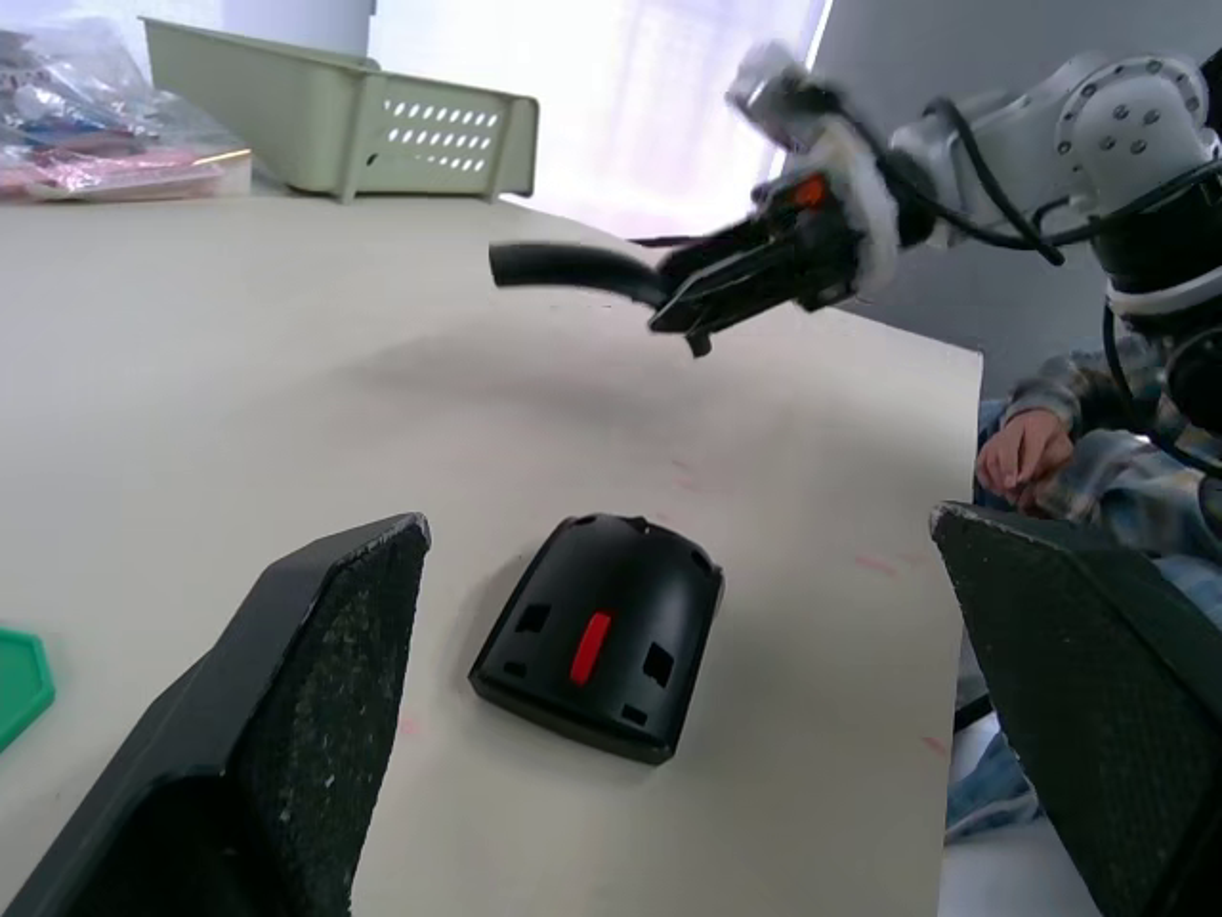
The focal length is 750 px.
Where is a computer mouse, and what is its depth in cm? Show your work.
Location: (592, 654)
Endpoints: (517, 589), (697, 667)
Span in the image = √((697 - 517)² + (667 - 589)²) = 196 px
Physical span ≈ 5.6 cm
Depth = focal length · physical span / span in the image = 750 · 5.6 / 196 = 21.4 cm
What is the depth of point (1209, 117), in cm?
33.7
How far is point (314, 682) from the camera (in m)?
0.066
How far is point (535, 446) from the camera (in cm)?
34.7
